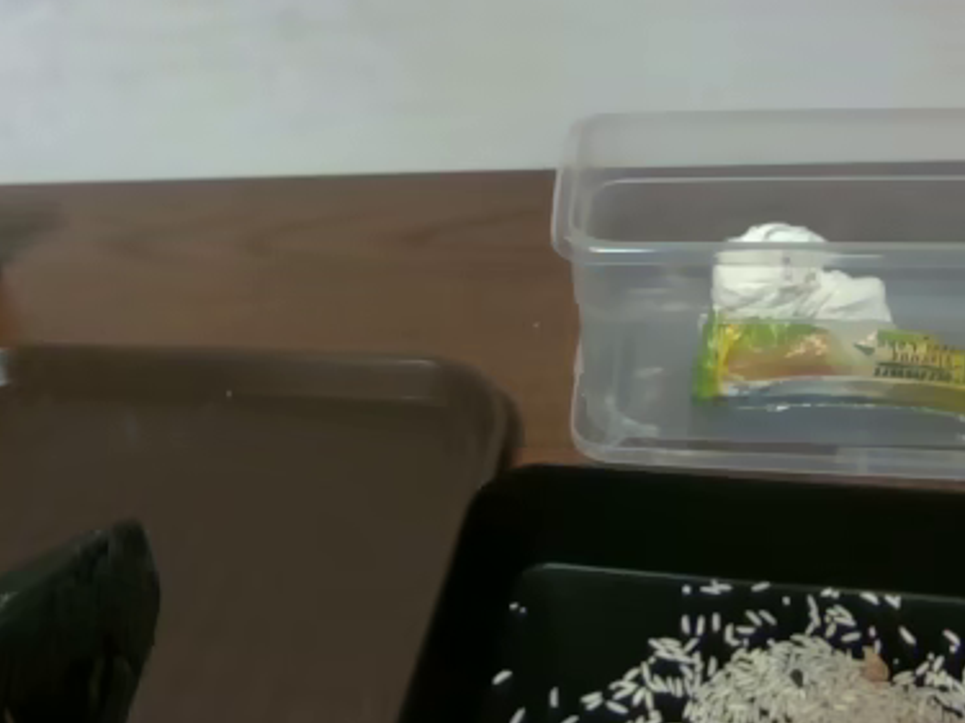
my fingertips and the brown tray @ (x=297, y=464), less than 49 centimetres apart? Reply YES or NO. YES
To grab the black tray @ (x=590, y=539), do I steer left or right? Right
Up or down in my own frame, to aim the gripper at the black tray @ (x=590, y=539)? Down
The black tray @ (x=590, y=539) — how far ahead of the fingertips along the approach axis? Roughly 16.3 centimetres
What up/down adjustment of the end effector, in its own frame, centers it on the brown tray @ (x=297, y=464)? 14.6 centimetres down
